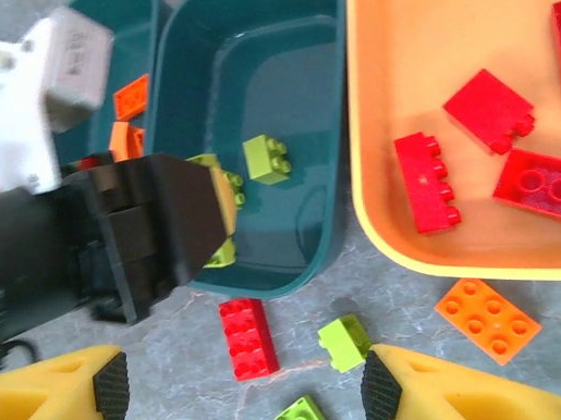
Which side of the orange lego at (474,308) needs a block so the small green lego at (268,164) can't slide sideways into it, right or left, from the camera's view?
Left.
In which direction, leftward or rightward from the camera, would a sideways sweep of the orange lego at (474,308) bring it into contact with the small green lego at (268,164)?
Leftward.
